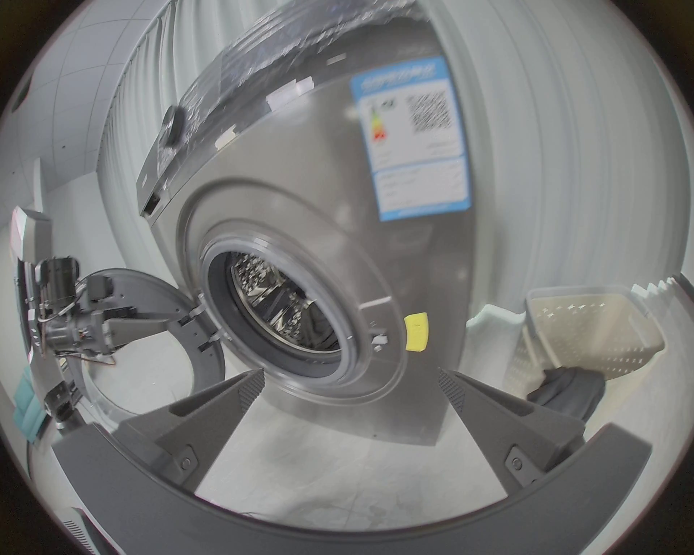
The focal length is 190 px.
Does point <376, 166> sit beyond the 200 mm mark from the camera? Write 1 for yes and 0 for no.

0

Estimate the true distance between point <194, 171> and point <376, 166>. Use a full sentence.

A straight line from point <194, 171> to point <376, 166> would be 226 mm long.

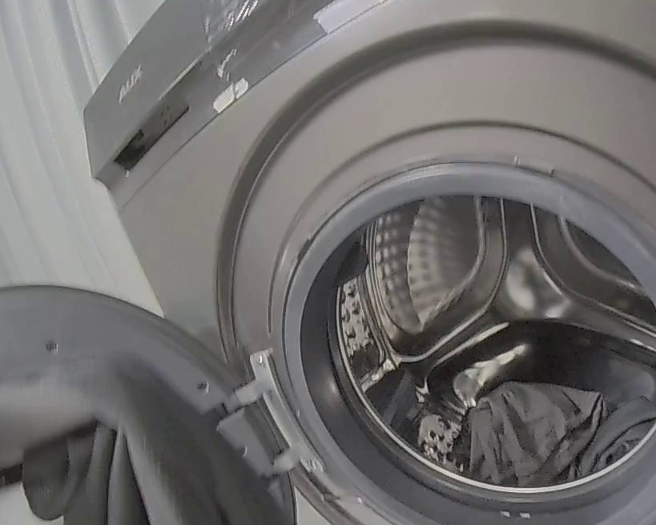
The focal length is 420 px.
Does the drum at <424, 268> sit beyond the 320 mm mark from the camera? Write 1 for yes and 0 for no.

1

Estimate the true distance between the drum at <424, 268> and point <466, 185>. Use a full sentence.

A straight line from the drum at <424, 268> to point <466, 185> would be 365 mm long.

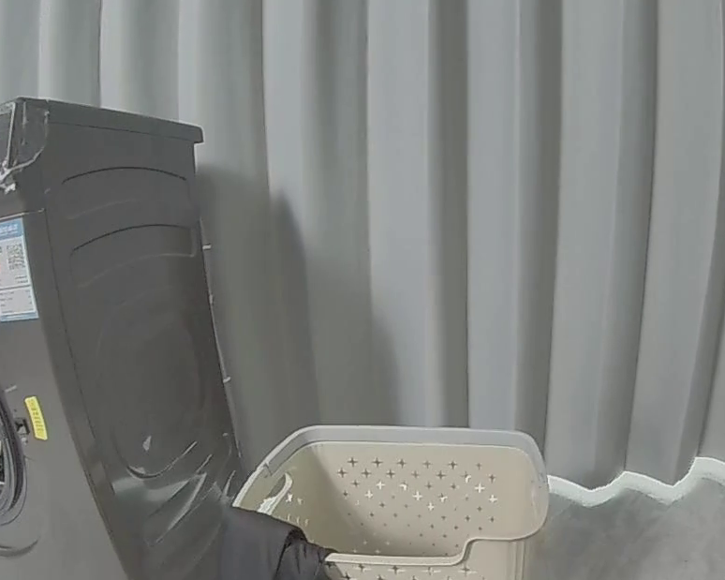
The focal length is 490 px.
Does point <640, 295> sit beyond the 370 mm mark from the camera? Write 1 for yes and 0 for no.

1

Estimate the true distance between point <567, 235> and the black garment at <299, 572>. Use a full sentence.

A straight line from point <567, 235> to the black garment at <299, 572> would be 796 mm long.

